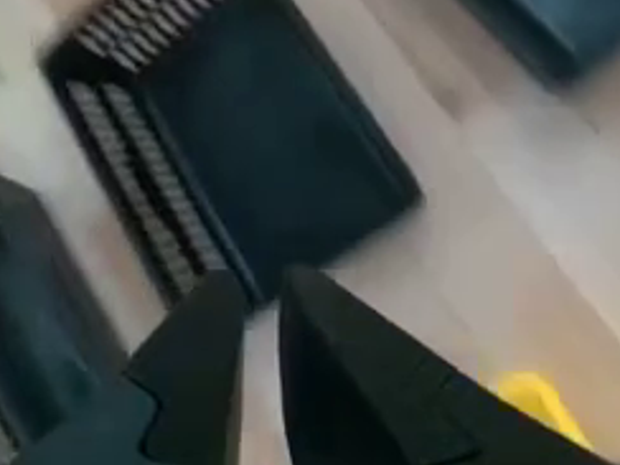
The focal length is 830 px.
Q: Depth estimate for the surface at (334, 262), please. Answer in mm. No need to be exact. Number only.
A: 359
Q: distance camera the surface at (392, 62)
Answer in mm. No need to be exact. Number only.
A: 349
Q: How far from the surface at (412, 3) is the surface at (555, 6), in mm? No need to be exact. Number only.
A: 55
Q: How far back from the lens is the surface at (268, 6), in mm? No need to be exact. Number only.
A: 369
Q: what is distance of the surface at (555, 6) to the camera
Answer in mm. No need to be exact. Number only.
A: 325
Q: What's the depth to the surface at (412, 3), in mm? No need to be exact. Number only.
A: 345
